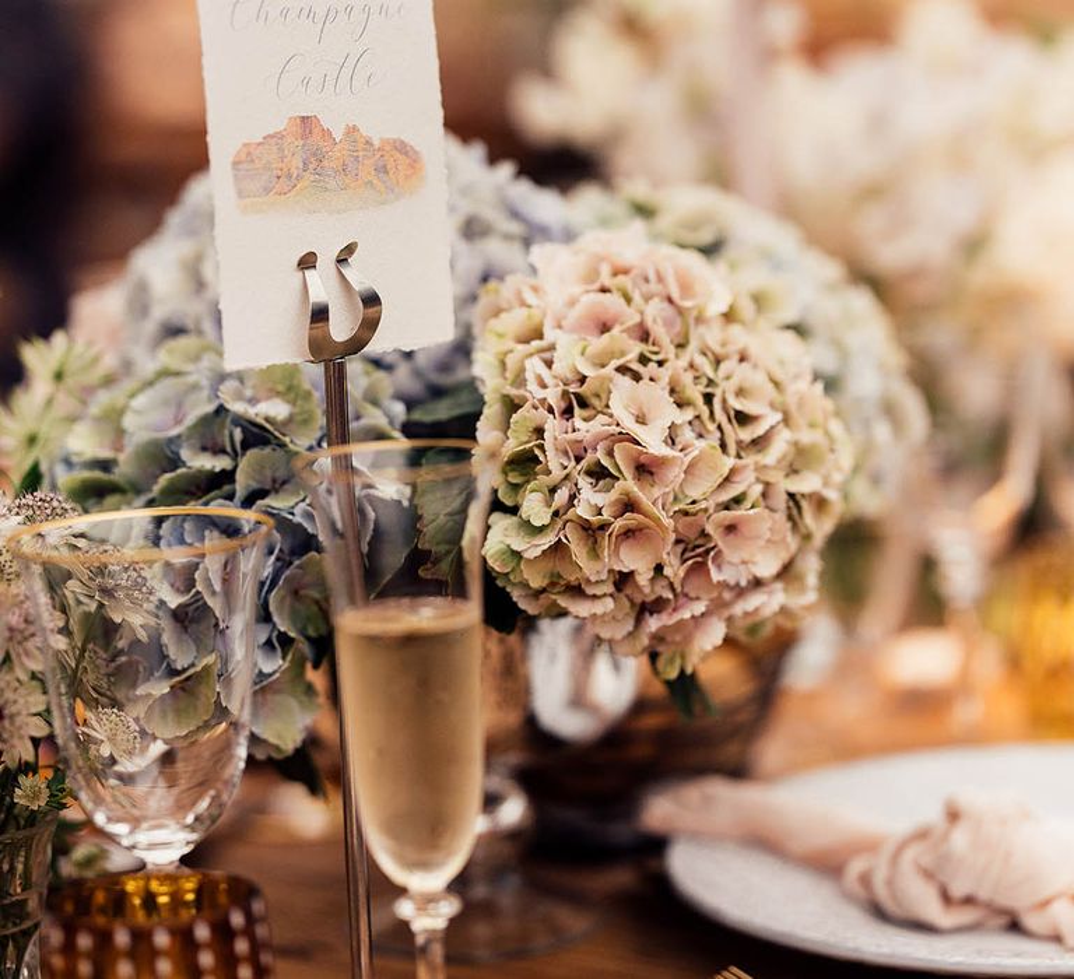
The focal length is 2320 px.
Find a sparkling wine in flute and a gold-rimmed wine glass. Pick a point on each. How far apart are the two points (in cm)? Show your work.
Sparkling wine in flute: at (414, 732), depth ≈ 69.8 cm
Gold-rimmed wine glass: at (150, 663), depth ≈ 73.2 cm
Difference in the image plane ≈ 8.7 cm
Depth difference = 73.2 - 69.8 = 3.4 cm
Straight-line distance = √(difference in the image plane² + depth difference²) = √(8.7² + 3.4²) = 9.3 cm
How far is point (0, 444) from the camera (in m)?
0.919
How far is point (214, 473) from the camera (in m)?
0.832
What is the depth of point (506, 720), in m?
0.997
